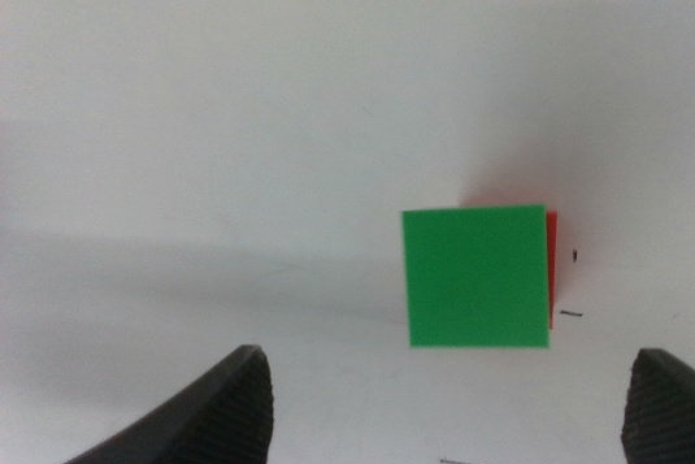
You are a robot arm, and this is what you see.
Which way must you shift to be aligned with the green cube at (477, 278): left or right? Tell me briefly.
My answer: right.
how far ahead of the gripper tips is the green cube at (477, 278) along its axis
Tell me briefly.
Approximately 4.0 inches.
